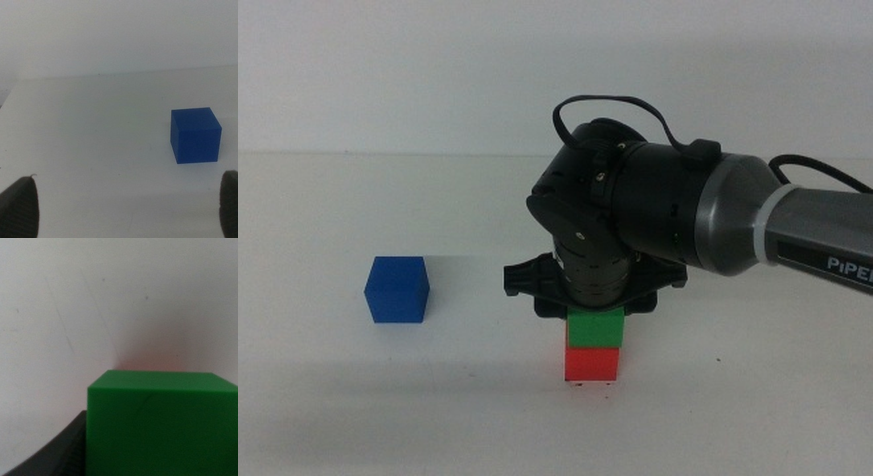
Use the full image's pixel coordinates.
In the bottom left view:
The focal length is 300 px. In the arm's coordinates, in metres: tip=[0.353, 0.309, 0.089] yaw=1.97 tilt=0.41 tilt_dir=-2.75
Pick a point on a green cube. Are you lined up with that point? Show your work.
Green cube: pixel (166, 420)
Spot straight below the gripper: (160, 436)
Gap right in the image ~ 0.001 m
Gap up in the image ~ 0.009 m
Image right, in the arm's axes = (cos(yaw), sin(yaw)) = (cos(1.97), sin(1.97)) = (-0.389, 0.921)
Image up, in the arm's axes = (-sin(yaw), cos(yaw)) = (-0.921, -0.389)
Move = gap right * image right + gap up * image up = 0.001 * (-0.389, 0.921) + 0.009 * (-0.921, -0.389) = (-0.009, -0.003) m
Target = tip + move = (0.353, 0.309) + (-0.009, -0.003) = (0.344, 0.306) m
Length of the move = sqrt((-0.009)**2 + (-0.003)**2) = 0.009 m
Lined up (within 0.02 m)? 0.009 < 0.02, so yes
